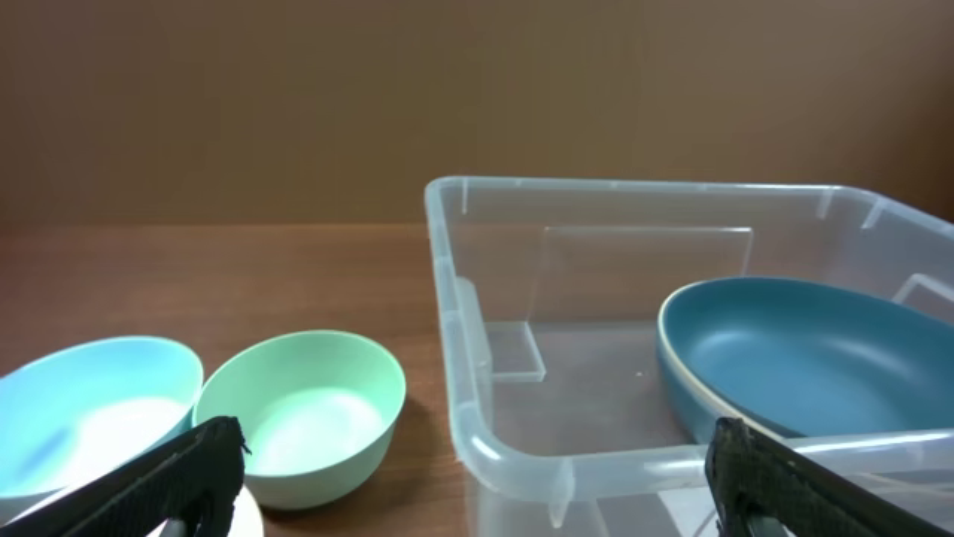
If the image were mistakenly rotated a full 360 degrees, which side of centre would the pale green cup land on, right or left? left
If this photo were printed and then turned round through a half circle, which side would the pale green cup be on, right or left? right
